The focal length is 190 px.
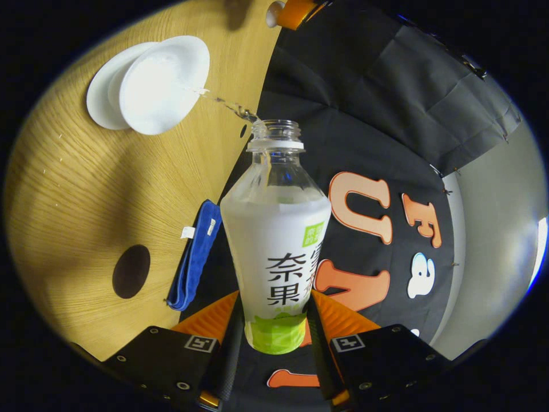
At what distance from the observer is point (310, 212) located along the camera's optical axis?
7.5cm

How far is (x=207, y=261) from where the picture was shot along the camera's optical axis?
0.504 meters

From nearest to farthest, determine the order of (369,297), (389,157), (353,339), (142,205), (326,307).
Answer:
(353,339) → (326,307) → (142,205) → (369,297) → (389,157)

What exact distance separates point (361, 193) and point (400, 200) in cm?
24.5

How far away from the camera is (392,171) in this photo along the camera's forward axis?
2.514ft

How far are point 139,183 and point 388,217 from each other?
801mm

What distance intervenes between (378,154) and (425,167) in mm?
477

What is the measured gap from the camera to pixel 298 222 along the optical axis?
7.3cm

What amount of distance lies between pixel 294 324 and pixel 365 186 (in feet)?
2.335

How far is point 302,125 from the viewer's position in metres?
0.736

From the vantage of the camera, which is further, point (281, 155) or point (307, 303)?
point (307, 303)

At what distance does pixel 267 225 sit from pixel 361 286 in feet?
1.992

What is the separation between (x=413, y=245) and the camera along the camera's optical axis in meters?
0.636

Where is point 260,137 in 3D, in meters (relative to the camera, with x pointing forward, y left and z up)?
(0.086, 0.007, 0.039)

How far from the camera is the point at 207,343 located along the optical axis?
5.6cm

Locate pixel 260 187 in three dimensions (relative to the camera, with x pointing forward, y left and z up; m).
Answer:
(0.080, 0.006, 0.009)

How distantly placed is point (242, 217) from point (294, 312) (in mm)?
82

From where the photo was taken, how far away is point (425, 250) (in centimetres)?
64.8

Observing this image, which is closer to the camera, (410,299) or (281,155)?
(281,155)

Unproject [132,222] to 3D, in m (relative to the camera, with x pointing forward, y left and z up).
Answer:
(0.175, 0.173, -0.022)

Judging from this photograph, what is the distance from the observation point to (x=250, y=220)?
0.240 ft

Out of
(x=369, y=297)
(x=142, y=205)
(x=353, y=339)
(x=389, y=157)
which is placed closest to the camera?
(x=353, y=339)

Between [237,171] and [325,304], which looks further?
[237,171]
